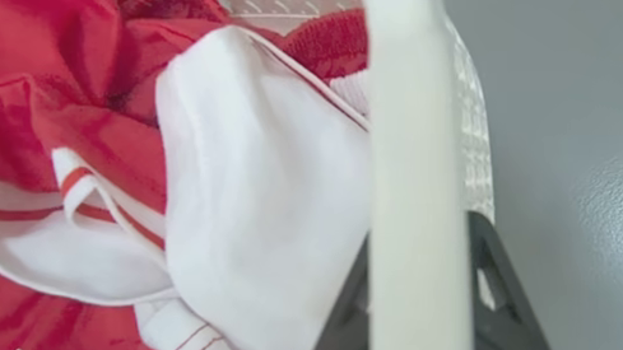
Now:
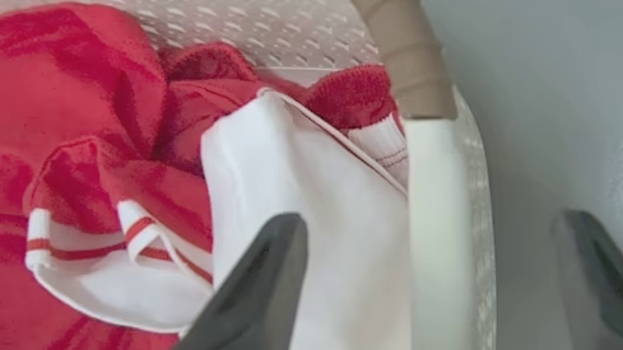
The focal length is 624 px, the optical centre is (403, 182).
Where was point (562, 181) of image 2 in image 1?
[589, 60]
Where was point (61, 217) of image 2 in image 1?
moved
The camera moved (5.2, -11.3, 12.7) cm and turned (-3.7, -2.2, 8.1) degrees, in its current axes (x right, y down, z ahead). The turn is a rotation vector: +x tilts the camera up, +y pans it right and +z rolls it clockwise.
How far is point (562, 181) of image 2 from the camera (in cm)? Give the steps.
Same point in image 1: (589, 60)
Lens distortion: small
Corrected for the turn = (589, 60) rotated by (3.7, 2.2, -8.1) degrees = (596, -12)
Disparity in y = -12 - 181 = -193 px
Pixels from centre = -12 - 182 = -194 px
Depth = (focal length × move down - pixels from centre × move ahead) / disparity = (624 × (-11.3) - (-194) × 12.7) / (-193) = (-7051.2 - (-2463.8)) / (-193) = -4587.4 / (-193) = 23.8 cm
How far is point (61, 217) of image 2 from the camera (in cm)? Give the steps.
Same point in image 1: it moved, so can't triangulate
Depth by eye ≈ 18.6 cm
